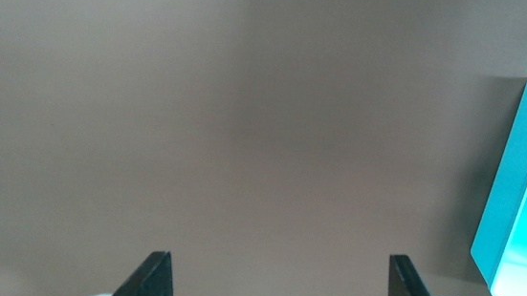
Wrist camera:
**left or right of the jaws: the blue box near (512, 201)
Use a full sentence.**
Measured against the claw, the blue box near (512, 201) lies right.

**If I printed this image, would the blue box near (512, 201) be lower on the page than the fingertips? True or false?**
False.

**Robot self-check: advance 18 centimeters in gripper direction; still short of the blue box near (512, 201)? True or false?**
true

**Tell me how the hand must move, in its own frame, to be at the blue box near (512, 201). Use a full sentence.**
You'd move 29.3 centimeters to the right, 8.3 centimeters down and 32.9 centimeters forward.

